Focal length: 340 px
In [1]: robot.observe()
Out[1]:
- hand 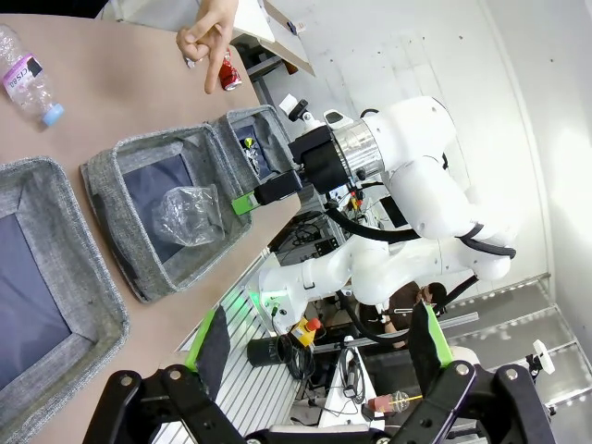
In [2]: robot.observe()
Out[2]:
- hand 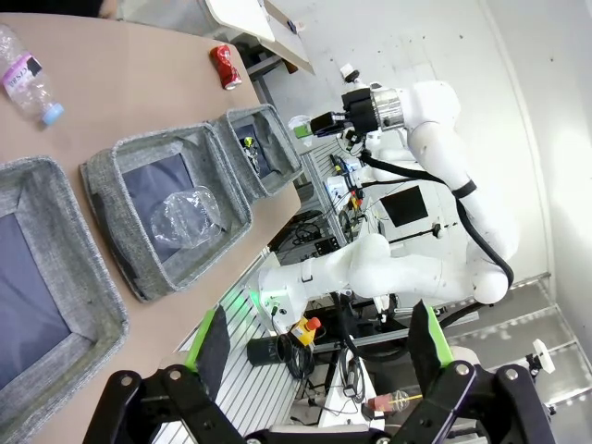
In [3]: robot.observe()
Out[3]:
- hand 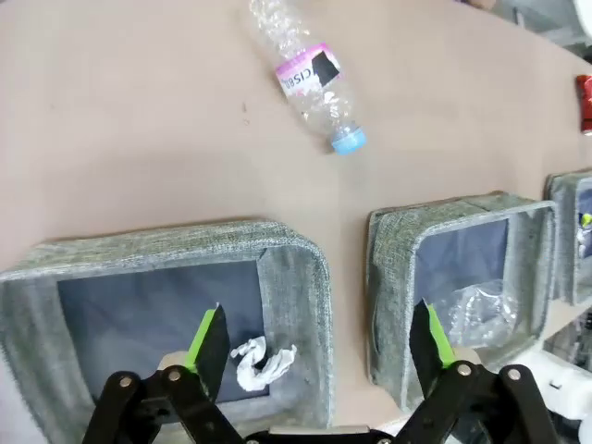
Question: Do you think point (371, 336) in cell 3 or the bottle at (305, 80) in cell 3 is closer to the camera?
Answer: For point (371, 336) in cell 3 versus the bottle at (305, 80) in cell 3, closer to the camera is the bottle at (305, 80) in cell 3.

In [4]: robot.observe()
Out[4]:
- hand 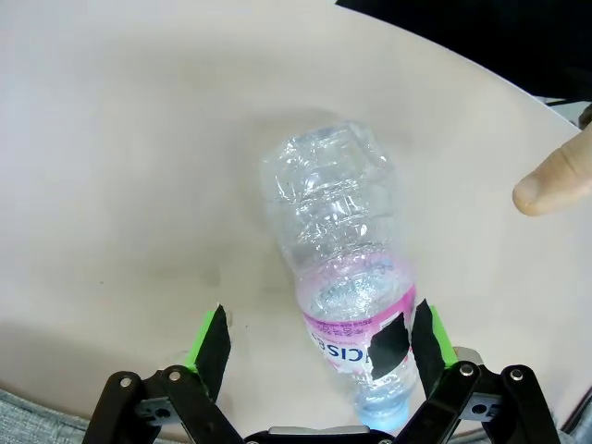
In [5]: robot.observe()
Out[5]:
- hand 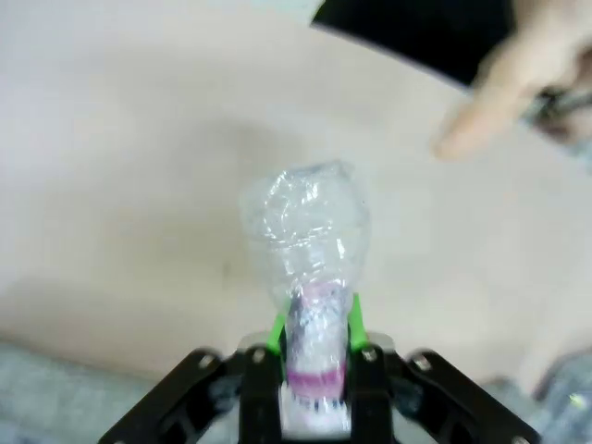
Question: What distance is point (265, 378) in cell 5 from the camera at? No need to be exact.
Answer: Point (265, 378) in cell 5 has a depth from the camera of 0.1 metres.

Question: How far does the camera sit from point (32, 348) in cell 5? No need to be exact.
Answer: Along the camera's viewing axis, point (32, 348) in cell 5 is 0.2 metres out.

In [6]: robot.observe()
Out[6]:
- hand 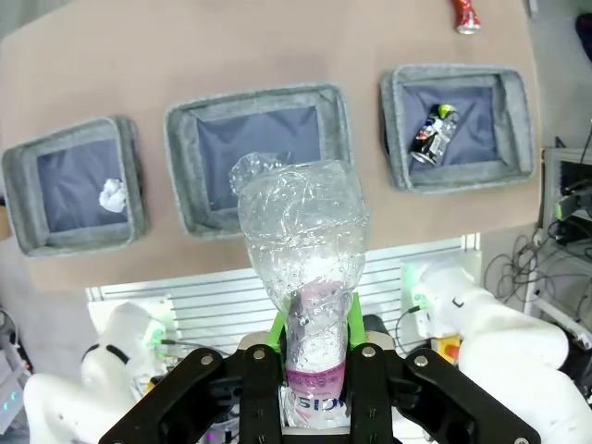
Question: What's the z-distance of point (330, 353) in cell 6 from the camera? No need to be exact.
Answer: The distance from the camera to point (330, 353) in cell 6 is 0.1 metres.

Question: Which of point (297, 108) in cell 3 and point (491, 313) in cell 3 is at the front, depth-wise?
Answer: Of point (297, 108) in cell 3 and point (491, 313) in cell 3, the lower depth value goes to point (297, 108) in cell 3.

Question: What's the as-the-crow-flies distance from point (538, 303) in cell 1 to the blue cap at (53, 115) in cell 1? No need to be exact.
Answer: The vector from point (538, 303) in cell 1 to the blue cap at (53, 115) in cell 1 has a length of 4.0 metres.

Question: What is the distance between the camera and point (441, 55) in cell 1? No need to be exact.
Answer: The camera sees point (441, 55) in cell 1 at a depth of 2.8 metres.

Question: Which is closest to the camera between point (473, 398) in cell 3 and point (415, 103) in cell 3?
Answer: Between point (473, 398) in cell 3 and point (415, 103) in cell 3, the lens is nearest to point (473, 398) in cell 3.

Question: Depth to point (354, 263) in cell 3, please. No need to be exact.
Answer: The z-distance from the camera to point (354, 263) in cell 3 is 0.4 metres.

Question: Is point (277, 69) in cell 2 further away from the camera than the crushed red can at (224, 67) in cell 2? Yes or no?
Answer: yes

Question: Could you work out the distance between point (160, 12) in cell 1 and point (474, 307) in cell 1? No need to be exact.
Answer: Between point (160, 12) in cell 1 and point (474, 307) in cell 1, the distance is 4.1 metres.

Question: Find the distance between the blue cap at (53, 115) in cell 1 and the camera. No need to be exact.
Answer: Looking through the camera, the blue cap at (53, 115) in cell 1 is about 0.3 metres away.

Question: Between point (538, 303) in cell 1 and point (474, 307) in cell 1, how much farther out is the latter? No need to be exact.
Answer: Measured from the camera, point (474, 307) in cell 1 sits behind point (538, 303) in cell 1 by 0.5 metres.

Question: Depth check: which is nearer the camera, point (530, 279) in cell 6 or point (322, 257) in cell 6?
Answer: Out of point (530, 279) in cell 6 and point (322, 257) in cell 6, closest to the camera is point (322, 257) in cell 6.

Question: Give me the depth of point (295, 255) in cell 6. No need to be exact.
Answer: In camera coordinates, point (295, 255) in cell 6 has a depth of 0.1 metres.

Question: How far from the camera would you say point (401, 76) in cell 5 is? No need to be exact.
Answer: The depth of point (401, 76) in cell 5 is 0.2 metres.

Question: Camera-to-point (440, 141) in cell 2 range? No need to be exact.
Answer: The distance from the camera to point (440, 141) in cell 2 is 0.6 metres.

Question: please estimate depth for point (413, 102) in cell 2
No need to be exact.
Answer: The range from the camera to point (413, 102) in cell 2 is 0.6 metres.

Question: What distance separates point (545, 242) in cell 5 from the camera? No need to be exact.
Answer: The image puts point (545, 242) in cell 5 at a depth of 0.3 metres.

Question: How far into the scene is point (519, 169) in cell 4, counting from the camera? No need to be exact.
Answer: The distance between the lens and point (519, 169) in cell 4 is 0.2 metres.

